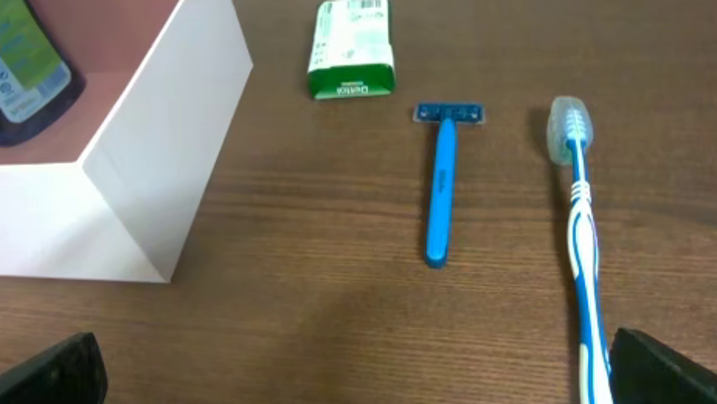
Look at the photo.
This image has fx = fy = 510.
1. between pixel (x=50, y=387) and pixel (x=216, y=345) which is further from camera
Pixel (x=216, y=345).
2. between pixel (x=16, y=216) and pixel (x=194, y=263) which is further from camera
Pixel (x=194, y=263).
3. between the box seen at (x=148, y=187) and pixel (x=502, y=14) which is further from camera
Pixel (x=502, y=14).
4. Could you estimate how far pixel (x=480, y=221) is from the camera, in millimeters? A rough figure will do.
Approximately 268 mm.
5. For this image, determine the depth of pixel (x=469, y=156). Measure in millimeters. A rough figure will do.
Approximately 298 mm.
6. How far from pixel (x=216, y=345) is the box seen at (x=148, y=187), in millimeters? A rough figure will do.
Approximately 82 mm.
